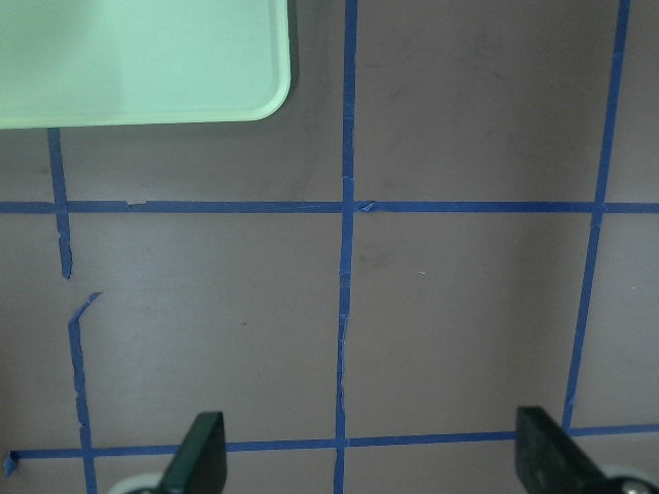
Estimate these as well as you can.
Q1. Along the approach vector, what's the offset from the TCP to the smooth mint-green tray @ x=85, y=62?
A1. 0.233 m.

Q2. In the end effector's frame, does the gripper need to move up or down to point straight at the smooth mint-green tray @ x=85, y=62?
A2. Up.

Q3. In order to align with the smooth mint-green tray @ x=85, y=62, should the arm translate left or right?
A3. Left.

